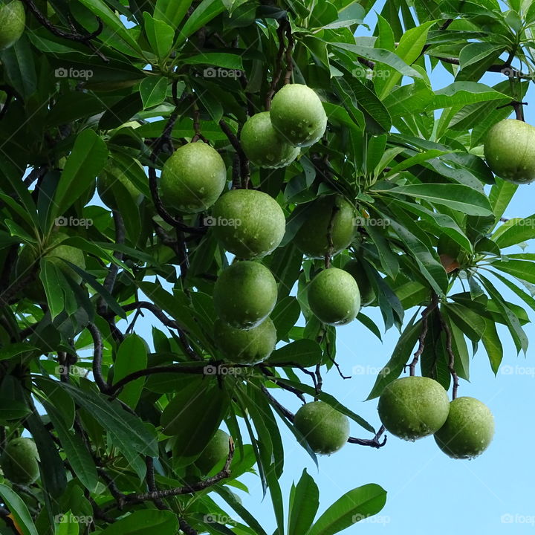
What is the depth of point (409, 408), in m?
4.540
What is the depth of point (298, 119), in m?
4.330
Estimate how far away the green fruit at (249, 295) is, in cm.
440.2
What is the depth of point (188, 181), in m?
4.384
